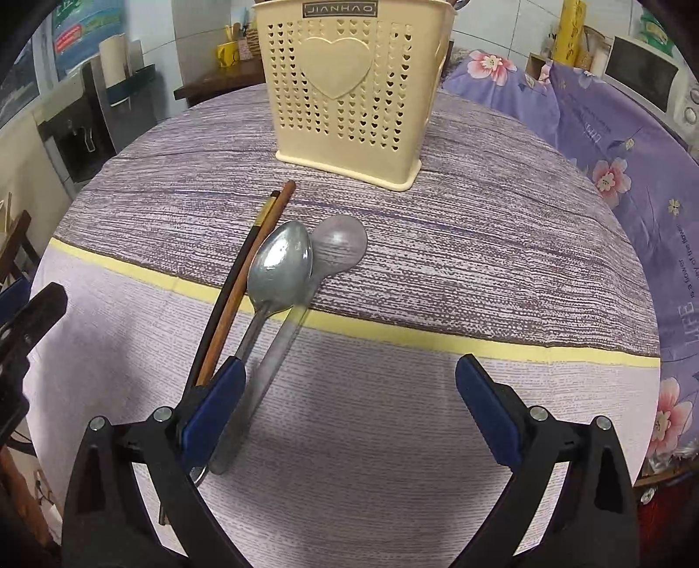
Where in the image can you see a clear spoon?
(338,246)

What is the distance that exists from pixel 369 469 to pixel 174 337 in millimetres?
128

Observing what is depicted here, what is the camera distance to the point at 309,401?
0.118 metres

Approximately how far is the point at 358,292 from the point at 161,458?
0.128 m

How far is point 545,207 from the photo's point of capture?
0.216 m

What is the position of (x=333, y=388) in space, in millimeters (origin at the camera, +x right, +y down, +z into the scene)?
(-8, 51, 123)

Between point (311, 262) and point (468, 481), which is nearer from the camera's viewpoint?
point (468, 481)

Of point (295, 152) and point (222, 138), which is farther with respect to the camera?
point (222, 138)

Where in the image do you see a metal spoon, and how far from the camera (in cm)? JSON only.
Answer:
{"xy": [279, 266], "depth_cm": 13.9}

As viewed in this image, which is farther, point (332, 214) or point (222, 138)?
point (222, 138)

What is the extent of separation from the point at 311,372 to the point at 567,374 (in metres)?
0.157

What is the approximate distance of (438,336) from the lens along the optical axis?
0.140 metres

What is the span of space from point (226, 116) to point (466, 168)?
0.338 metres

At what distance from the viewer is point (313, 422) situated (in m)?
0.113

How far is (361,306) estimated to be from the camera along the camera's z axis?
0.149 m

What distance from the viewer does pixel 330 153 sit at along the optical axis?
20.8 centimetres

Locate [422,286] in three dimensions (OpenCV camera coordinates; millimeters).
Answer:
(43, 3, 158)

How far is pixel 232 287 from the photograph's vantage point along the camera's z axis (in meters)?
0.149

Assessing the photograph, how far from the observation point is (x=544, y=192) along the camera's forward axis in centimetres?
23.0
